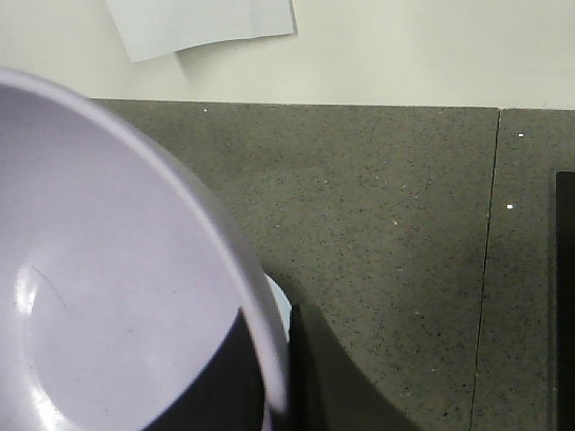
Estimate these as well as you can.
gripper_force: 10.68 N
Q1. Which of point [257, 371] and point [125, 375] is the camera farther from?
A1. point [125, 375]

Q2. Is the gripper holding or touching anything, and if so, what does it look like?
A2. a pale, rounded object with a smooth rim

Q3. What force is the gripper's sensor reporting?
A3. The gripper's sensor is reporting a force of 10.68 N.

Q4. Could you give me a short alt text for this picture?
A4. Wrist-camera close-up above a speckled countertop

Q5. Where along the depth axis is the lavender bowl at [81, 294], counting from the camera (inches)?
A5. about 6.3 inches

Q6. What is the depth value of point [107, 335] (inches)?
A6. about 6.2 inches

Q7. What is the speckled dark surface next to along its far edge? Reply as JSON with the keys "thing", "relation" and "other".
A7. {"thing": "speckled dark surface", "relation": "next to", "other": "pale wall"}

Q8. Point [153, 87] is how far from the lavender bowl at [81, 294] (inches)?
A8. about 26.7 inches

